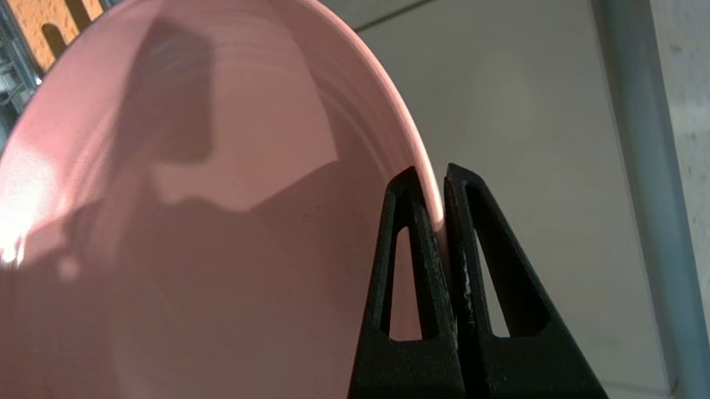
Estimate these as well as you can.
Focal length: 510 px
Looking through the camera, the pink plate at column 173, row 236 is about 20 cm away.
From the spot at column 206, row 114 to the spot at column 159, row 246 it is 6 cm.
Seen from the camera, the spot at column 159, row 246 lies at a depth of 20 cm.
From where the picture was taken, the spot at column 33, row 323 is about 20 cm away.
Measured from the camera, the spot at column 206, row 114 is 19 cm away.
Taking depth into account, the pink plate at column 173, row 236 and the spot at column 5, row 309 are 7 cm apart.
